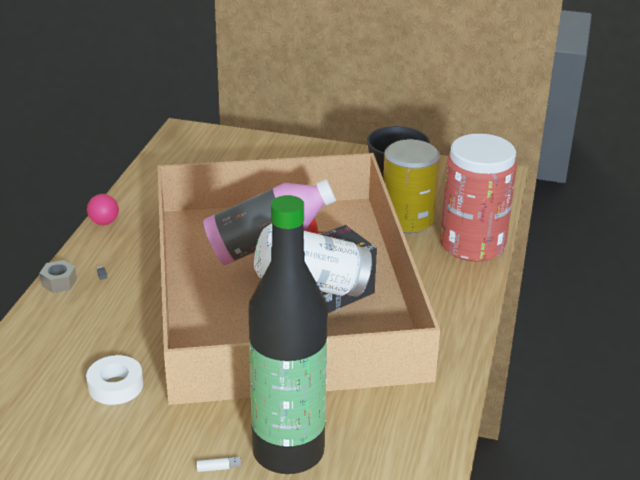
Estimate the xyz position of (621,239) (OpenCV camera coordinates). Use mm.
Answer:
(838, -1, 2956)

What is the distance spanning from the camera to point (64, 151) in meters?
3.327

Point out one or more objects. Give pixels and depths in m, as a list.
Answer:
- nut (58,276): 1.331 m
- can (412,182): 1.412 m

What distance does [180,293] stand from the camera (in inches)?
52.53

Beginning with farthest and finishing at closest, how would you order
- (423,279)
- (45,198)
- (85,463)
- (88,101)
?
(88,101) > (45,198) > (423,279) > (85,463)

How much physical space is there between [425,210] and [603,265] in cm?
154.0

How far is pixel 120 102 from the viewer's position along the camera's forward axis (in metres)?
3.616

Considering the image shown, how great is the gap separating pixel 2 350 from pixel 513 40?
101.1 cm

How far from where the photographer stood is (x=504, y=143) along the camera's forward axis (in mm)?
1368

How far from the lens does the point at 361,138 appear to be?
1.981 m

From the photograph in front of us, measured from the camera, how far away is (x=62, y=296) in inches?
52.38

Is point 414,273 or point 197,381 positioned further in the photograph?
point 414,273

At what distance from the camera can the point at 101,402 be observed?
1.169 meters

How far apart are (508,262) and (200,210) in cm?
43.3

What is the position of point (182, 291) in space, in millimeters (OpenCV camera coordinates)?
(-173, 65, 1338)

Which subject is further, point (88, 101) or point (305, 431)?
point (88, 101)

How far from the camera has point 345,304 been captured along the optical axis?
1315mm

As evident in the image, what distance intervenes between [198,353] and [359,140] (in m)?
0.925
